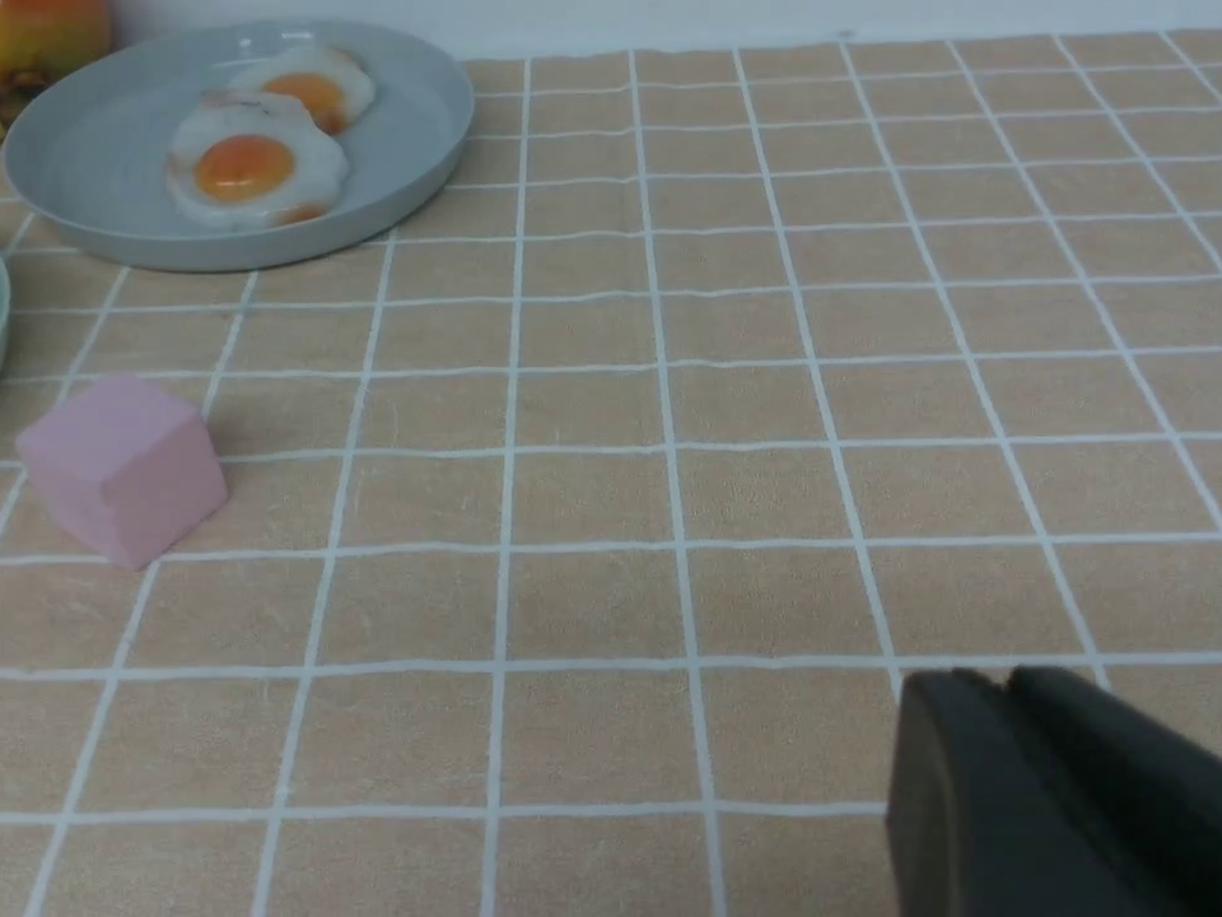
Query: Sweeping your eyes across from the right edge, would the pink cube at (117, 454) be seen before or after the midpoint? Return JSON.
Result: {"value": "after"}
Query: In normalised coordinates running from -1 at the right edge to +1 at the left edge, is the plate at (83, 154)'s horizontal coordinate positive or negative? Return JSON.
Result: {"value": "positive"}
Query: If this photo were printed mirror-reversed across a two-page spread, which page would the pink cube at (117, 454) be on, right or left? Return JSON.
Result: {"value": "right"}
